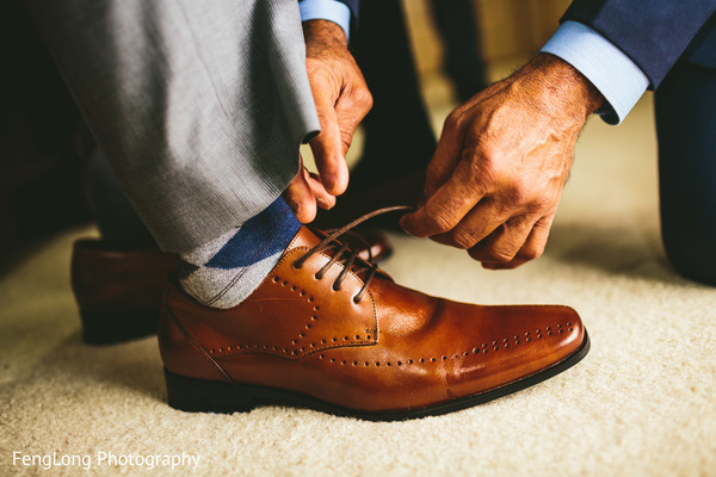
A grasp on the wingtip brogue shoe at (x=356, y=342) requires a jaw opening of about 10.7 cm.
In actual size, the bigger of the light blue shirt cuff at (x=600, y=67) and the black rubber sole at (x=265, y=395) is the black rubber sole.
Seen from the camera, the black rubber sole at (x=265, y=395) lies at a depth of 49.3 cm.
